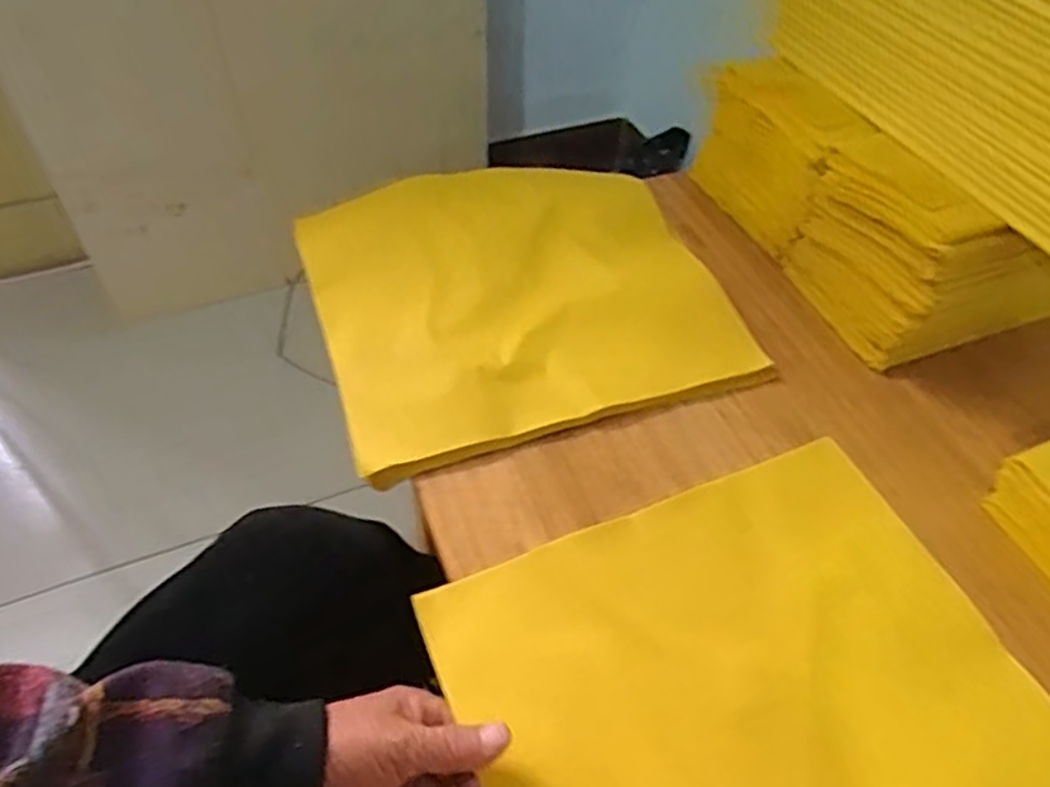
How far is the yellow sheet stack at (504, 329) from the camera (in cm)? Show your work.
Edges: (342, 407), (724, 289)
Actual size ≈ 31.4 cm
Size in the image = √((724 - 342)² + (407 - 289)²) = 400 px
Focal length ≈ 760 px
Depth = focal length · actual size / size in the image = 760 · 31.4 / 400 = 59.7 cm
